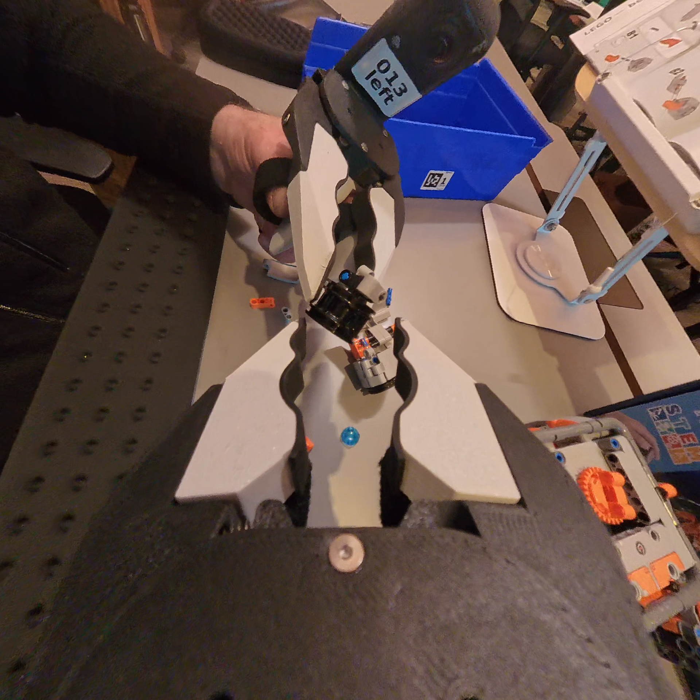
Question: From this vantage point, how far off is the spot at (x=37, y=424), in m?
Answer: 0.192

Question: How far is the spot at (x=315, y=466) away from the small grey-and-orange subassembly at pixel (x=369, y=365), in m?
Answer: 0.094

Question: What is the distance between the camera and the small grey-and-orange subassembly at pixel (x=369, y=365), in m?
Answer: 0.248

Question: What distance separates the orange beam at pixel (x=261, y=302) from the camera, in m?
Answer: 0.292

